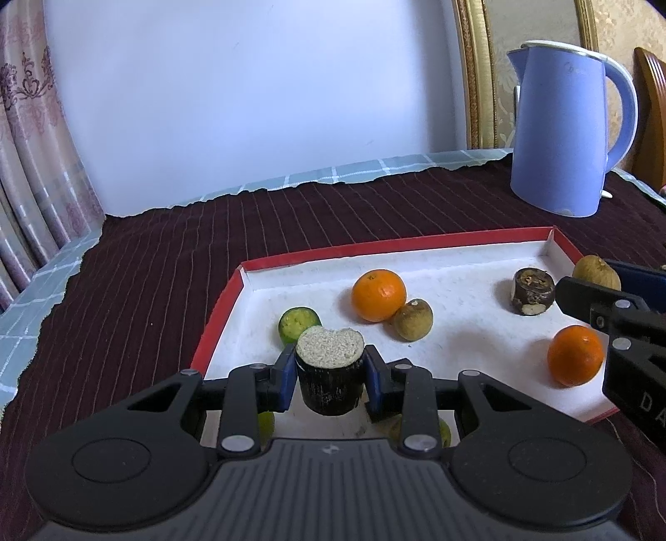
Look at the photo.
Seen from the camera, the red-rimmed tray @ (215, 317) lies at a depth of 23.7 centimetres.
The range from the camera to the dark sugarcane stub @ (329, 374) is 12.8 centimetres.
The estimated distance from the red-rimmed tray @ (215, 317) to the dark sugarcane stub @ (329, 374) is 14.2 centimetres.
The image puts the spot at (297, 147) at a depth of 79.2 centimetres.
